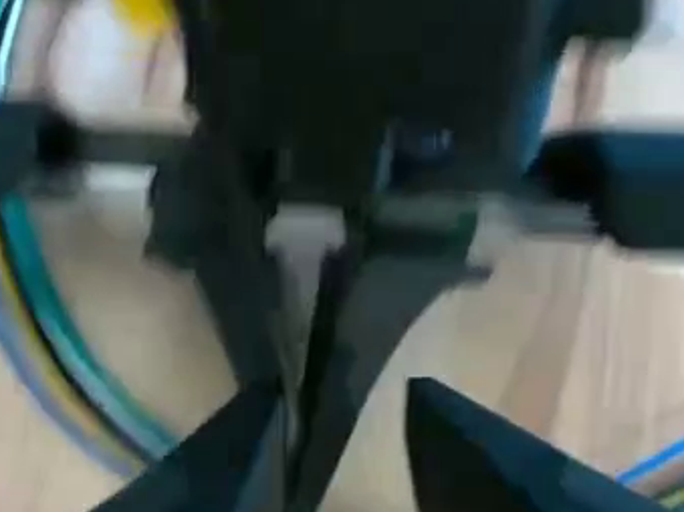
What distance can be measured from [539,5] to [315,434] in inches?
3.78

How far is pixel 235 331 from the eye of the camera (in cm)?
14.9

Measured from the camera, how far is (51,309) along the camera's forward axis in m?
0.176

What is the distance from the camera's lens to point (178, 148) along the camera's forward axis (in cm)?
13.5

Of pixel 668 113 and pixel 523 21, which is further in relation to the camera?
pixel 668 113

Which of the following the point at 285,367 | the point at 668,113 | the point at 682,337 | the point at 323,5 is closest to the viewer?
the point at 323,5

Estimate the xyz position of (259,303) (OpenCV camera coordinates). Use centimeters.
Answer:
(-1.9, 1.1, 14.6)

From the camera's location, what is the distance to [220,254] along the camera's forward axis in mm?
142

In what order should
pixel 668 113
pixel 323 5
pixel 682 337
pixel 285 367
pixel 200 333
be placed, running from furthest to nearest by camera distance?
pixel 668 113
pixel 682 337
pixel 200 333
pixel 285 367
pixel 323 5

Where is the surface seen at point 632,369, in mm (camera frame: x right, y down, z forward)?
(90, 36, 214)

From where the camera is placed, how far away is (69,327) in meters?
0.175

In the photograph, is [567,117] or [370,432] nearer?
[370,432]

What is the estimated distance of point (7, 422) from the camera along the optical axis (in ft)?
0.539

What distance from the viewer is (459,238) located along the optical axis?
133 millimetres

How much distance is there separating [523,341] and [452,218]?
0.295 feet

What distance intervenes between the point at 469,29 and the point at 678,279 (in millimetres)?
168

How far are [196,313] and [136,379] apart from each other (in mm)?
26

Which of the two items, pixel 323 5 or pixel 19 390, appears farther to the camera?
pixel 19 390

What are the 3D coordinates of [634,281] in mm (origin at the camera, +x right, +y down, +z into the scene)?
(94, 9, 224)

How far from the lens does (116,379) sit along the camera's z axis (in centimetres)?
17.5

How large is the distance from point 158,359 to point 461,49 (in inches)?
4.84

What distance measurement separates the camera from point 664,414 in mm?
212

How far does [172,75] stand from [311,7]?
12.7 cm
